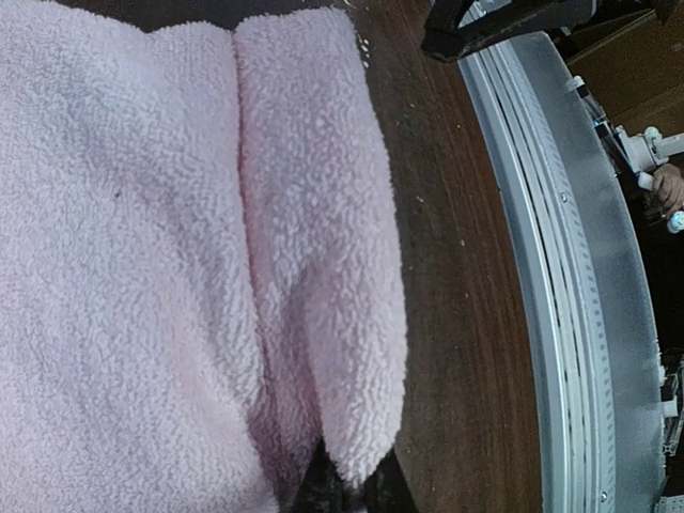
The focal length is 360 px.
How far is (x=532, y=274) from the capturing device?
22.9 cm

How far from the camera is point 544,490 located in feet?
0.587

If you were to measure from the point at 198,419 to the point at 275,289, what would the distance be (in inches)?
1.42

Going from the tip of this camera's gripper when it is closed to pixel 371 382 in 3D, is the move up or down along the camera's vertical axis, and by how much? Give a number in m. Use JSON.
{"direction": "up", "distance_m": 0.028}

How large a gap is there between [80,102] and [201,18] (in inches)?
3.41

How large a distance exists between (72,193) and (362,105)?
78mm

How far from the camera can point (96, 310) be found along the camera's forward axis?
6.6 centimetres

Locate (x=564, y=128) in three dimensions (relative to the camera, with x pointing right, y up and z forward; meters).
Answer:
(0.291, 0.189, 0.407)

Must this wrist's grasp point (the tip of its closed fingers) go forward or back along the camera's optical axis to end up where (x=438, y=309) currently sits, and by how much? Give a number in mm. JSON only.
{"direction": "forward", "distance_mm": 63}

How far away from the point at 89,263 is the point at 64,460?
0.046m

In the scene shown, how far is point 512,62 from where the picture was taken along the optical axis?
1.141 ft

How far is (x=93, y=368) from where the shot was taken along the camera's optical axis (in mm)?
63

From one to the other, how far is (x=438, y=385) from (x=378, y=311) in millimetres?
82

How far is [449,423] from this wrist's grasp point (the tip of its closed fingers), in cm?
6.6

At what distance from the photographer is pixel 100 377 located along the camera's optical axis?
0.063 metres

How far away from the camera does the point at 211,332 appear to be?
8.1 centimetres

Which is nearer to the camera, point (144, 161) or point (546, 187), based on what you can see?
point (144, 161)

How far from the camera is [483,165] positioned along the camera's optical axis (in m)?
0.222

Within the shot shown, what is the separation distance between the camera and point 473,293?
0.176m

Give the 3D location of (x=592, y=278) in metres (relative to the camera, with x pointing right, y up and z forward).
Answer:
(0.238, -0.011, 0.301)

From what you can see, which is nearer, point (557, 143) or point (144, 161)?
point (144, 161)

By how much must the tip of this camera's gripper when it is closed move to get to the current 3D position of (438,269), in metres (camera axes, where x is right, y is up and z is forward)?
(0.039, 0.052, 0.071)

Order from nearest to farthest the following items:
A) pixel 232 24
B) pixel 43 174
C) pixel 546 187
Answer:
pixel 43 174 → pixel 232 24 → pixel 546 187

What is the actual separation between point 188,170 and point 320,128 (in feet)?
0.114

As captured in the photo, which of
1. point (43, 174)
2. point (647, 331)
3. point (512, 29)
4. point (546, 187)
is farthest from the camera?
point (647, 331)

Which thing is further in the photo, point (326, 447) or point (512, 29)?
point (512, 29)

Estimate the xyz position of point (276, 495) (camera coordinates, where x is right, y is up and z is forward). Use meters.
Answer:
(-0.020, -0.061, 0.081)
